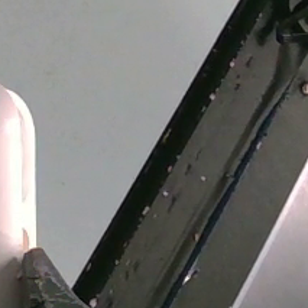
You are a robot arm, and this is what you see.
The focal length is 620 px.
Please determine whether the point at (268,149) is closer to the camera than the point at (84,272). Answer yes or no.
No
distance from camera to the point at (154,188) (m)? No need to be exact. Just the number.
0.46
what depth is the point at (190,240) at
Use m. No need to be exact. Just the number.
0.49
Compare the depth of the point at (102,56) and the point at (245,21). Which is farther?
point at (245,21)
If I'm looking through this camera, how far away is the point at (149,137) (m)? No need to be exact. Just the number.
0.46
